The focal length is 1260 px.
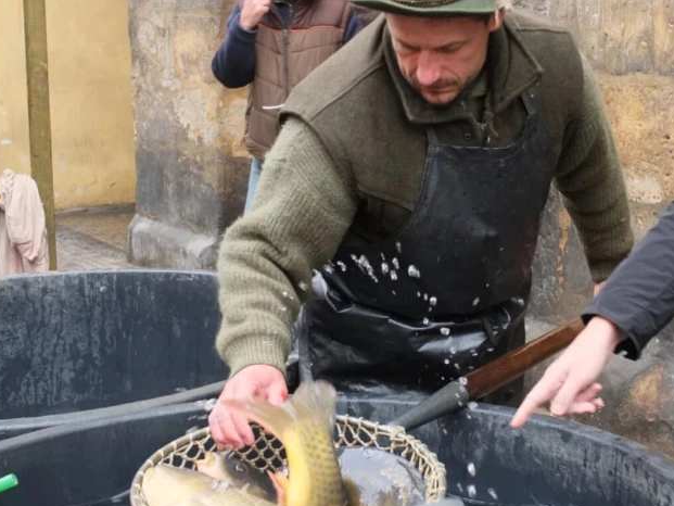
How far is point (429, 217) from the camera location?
2.67 metres

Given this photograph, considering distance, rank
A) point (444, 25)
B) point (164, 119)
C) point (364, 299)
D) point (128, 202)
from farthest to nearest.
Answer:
point (128, 202)
point (164, 119)
point (364, 299)
point (444, 25)

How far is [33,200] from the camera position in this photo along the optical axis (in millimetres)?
4791

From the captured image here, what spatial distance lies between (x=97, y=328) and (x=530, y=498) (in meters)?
1.78

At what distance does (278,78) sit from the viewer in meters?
5.32

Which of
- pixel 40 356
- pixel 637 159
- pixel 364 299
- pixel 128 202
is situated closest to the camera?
pixel 364 299

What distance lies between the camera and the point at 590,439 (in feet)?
8.31

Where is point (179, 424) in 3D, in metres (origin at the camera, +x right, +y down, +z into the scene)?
(-0.34, 0.38, 2.78)

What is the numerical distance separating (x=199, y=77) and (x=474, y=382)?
5.42 metres

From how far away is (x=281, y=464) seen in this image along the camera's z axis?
2740mm

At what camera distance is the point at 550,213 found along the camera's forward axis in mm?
5212

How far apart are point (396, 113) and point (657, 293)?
0.77 meters

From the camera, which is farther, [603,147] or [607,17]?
[607,17]

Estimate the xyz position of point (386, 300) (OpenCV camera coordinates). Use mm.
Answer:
(113, 107, 2835)

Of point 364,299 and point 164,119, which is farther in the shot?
point 164,119

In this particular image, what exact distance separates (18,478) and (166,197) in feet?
19.3

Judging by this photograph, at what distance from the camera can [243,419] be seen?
224 cm

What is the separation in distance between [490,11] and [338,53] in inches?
18.0

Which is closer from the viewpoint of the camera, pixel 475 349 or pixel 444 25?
pixel 444 25

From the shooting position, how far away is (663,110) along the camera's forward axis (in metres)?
4.58

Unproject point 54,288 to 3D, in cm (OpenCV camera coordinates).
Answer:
(-87, 11, 396)

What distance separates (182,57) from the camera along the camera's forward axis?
7891 millimetres

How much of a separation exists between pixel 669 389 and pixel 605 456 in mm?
2190
